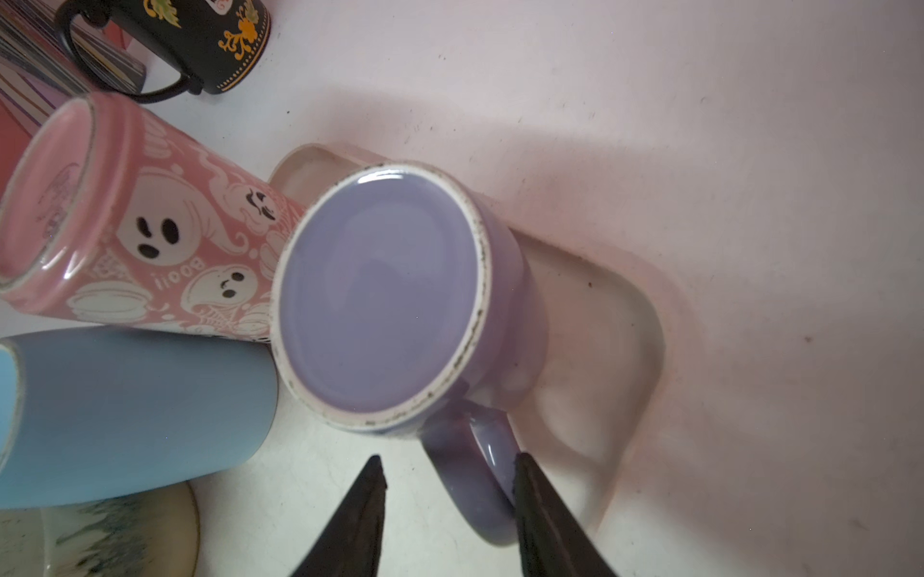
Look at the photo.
> Would the camera flash's light be weaker by the time it reached the blue mug at pixel [130, 411] than at the black mug at pixel [210, 37]?
no
> If two balls were rolled at equal speed straight from the camera, one to the pink mug at pixel [142, 233] and one to the black mug at pixel [210, 37], which object would be hit first, the black mug at pixel [210, 37] or the pink mug at pixel [142, 233]?
the pink mug
> From the camera's view, which of left or right makes the statement 'the purple mug at pixel [409, 329] lies to the ___ of the pink mug at pixel [142, 233]' true?
right
> If you scanned the image starting at its left edge, which would you reach last, the black mug at pixel [210, 37] or the purple mug at pixel [409, 329]?
the purple mug
> Which gripper side, right or left, should face away from the black mug at pixel [210, 37] for a sideways push, as the camera sees it?
right
> Imagine arms parked at each side of the frame. Which arm, left or right, would need to stretch more to reach the blue mug at pixel [130, 411]?
right
